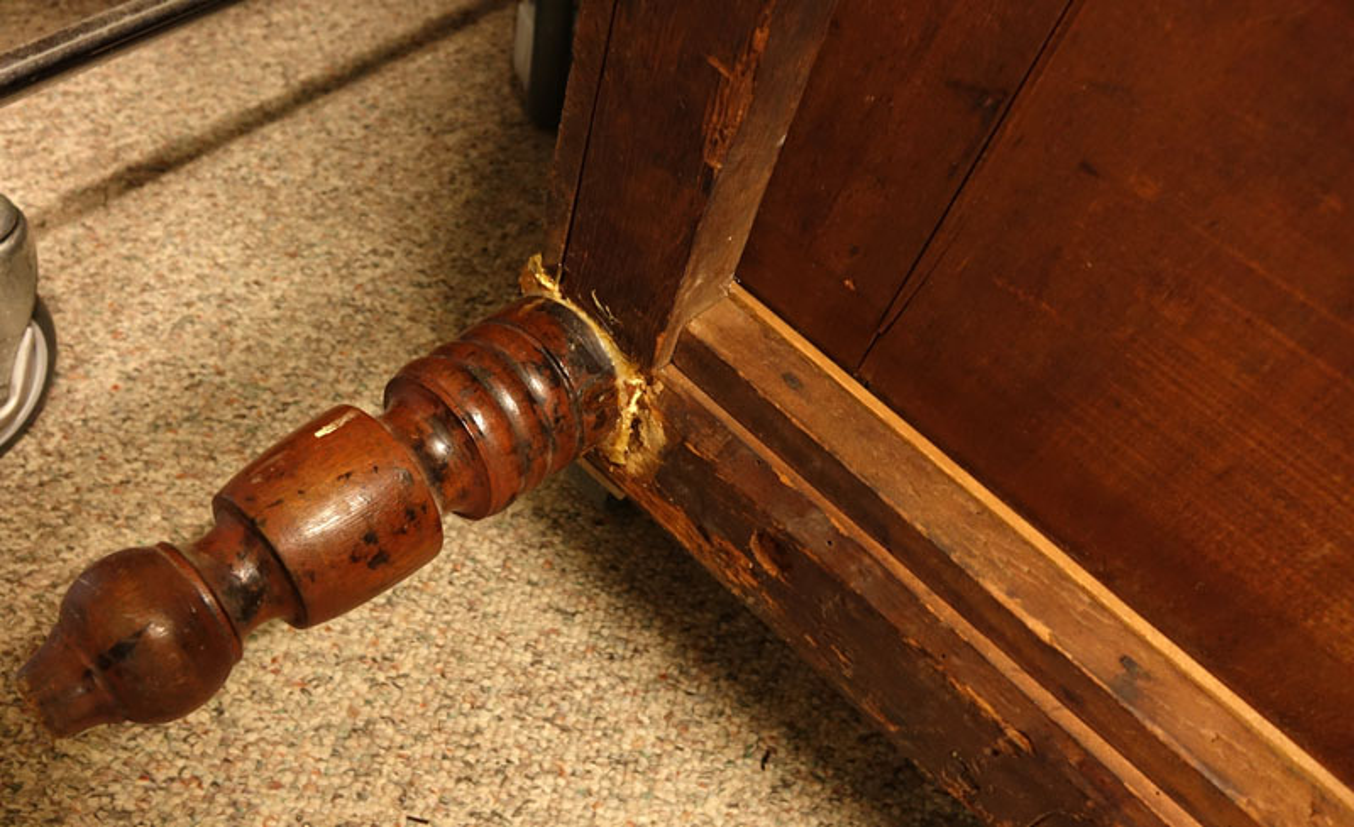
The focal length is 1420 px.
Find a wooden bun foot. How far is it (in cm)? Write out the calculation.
Pixel: (329, 516)
Edges: (34, 709), (598, 344)
Size in the image = sqrt((598 - 34)^2 + (709 - 344)^2) = 672 px
Actual size ≈ 22.0 cm
Distance = focal length * actual size / size in the image = 1420 * 22.0 / 672 = 46.5 cm
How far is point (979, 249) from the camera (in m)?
0.461
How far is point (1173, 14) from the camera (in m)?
0.394
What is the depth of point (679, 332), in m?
0.522
